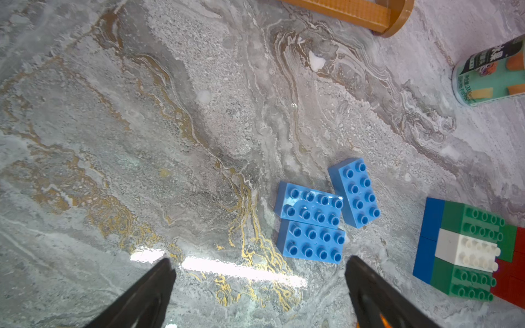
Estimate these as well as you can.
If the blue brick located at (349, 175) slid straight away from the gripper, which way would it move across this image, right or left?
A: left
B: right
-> B
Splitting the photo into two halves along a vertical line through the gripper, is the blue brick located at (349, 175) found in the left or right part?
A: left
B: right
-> B
